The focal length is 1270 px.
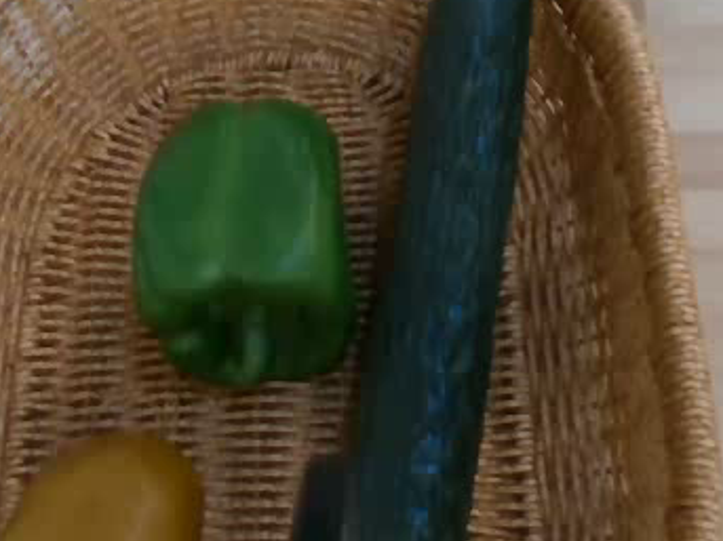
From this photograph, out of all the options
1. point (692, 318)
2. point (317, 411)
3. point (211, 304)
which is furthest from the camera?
point (317, 411)

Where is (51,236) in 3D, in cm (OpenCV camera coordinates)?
(-11.0, -1.2, 45.9)

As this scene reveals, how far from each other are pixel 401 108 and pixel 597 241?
98 mm

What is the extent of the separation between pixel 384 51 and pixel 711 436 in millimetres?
210

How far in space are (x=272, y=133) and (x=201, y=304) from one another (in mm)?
60

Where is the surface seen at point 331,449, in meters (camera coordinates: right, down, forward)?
(-0.010, 0.058, 0.415)

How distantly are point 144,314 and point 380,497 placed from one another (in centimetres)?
9.5

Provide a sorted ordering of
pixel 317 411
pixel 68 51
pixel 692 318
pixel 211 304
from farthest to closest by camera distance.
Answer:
1. pixel 68 51
2. pixel 317 411
3. pixel 211 304
4. pixel 692 318

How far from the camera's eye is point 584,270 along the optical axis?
16.55 inches

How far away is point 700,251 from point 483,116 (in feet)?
0.345

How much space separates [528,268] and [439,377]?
8.2cm

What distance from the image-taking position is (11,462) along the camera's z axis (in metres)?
0.422

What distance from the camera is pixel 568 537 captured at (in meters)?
0.390

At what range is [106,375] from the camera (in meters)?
0.435

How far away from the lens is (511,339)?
0.424 metres

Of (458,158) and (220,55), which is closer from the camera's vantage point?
(458,158)

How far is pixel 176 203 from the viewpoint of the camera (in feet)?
1.298

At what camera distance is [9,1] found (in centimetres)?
45.4

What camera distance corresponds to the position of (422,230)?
0.383 metres

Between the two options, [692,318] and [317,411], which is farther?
[317,411]

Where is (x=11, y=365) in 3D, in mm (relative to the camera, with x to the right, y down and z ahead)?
(-118, 32, 437)

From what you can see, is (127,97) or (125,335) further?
(127,97)

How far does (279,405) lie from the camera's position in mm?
425
